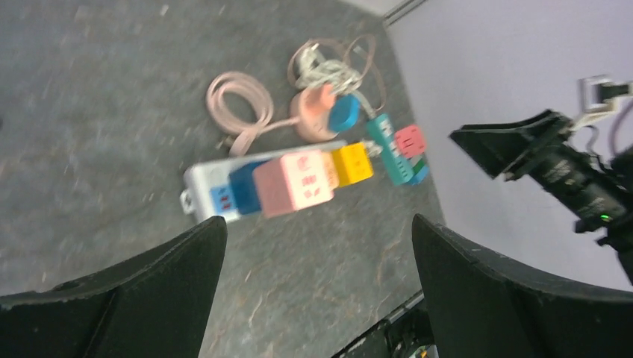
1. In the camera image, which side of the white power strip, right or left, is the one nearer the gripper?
right
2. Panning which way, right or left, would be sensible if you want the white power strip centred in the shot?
left
